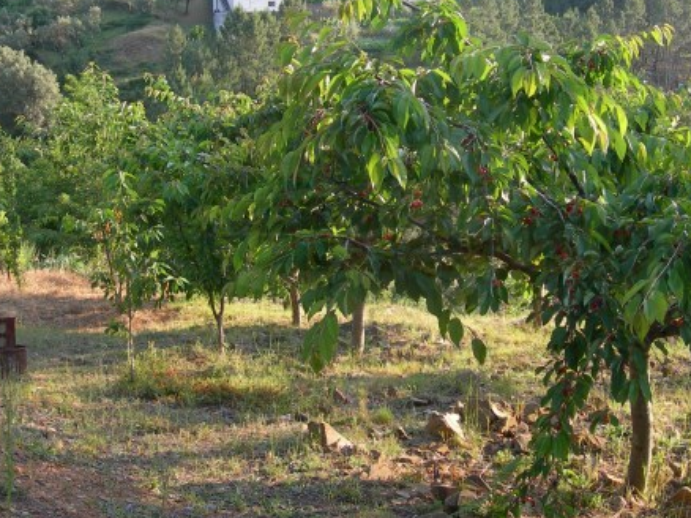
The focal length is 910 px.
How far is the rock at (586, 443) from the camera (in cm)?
671.5
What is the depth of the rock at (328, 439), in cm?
661.7
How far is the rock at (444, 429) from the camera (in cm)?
691.4
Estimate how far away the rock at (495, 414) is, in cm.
722.3
